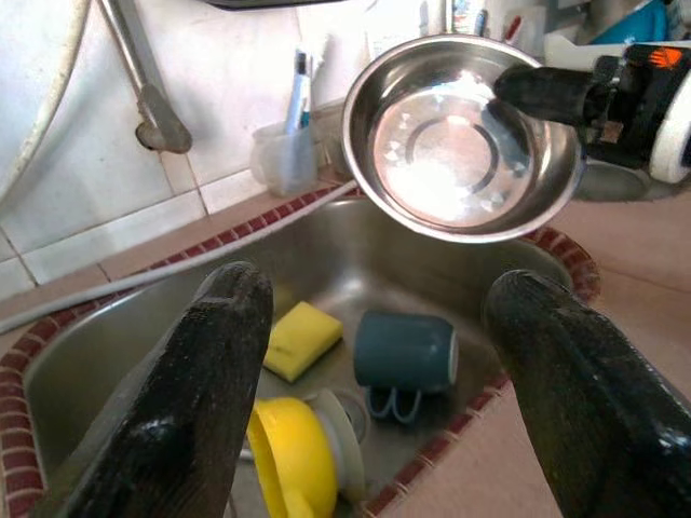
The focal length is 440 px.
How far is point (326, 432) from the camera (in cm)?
33.4
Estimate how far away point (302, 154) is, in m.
0.520
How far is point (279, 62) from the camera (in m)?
0.530
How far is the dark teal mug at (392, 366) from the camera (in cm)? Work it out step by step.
True size ≈ 9.6 cm
Endpoints: (354, 363), (455, 372)
Size in the image = √((455 − 354)² + (372 − 363)²) = 101 px
Depth = focal length × true size / size in the image = 440 × 9.6 / 101 = 41.8 cm
